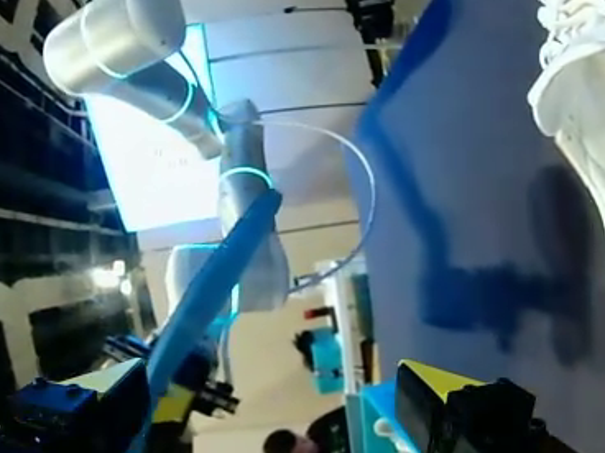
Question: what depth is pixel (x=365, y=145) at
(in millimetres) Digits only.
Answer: 888

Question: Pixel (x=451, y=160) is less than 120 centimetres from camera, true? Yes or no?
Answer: yes

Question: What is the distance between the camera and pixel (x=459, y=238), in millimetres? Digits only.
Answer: 515

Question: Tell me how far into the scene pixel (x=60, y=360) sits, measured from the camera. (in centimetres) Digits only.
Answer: 356.6

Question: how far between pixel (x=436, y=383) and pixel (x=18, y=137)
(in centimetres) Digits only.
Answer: 489.6

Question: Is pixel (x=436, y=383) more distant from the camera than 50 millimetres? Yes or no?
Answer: yes

